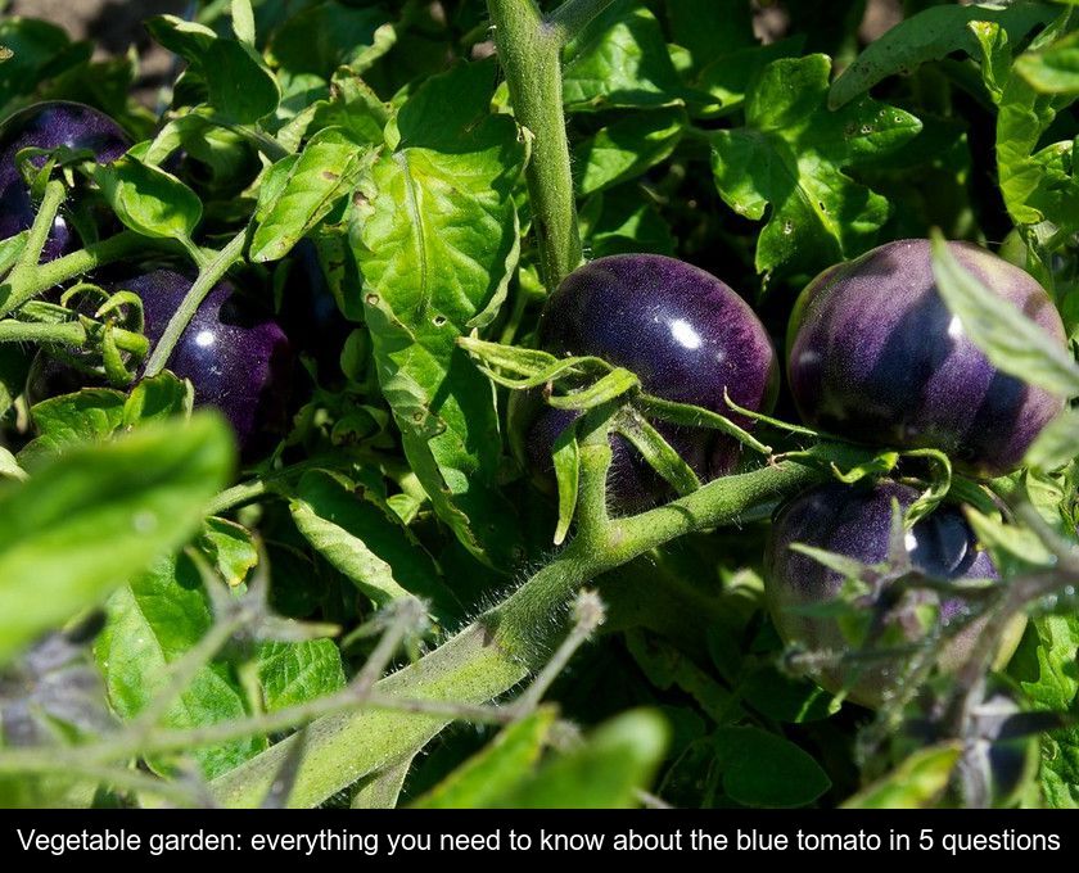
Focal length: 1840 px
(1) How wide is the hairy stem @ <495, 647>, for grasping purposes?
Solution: Approximately 1.3 centimetres.
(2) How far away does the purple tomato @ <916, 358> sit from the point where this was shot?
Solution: Approximately 32.3 centimetres.
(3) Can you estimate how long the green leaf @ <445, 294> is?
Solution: Approximately 9.2 centimetres.
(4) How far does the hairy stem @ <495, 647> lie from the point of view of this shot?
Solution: Approximately 34.2 centimetres.
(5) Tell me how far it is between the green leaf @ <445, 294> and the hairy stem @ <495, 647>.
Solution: Approximately 6.8 centimetres.
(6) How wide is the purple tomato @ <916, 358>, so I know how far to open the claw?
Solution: Approximately 5.0 centimetres.
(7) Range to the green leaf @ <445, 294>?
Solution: Approximately 35.4 centimetres.
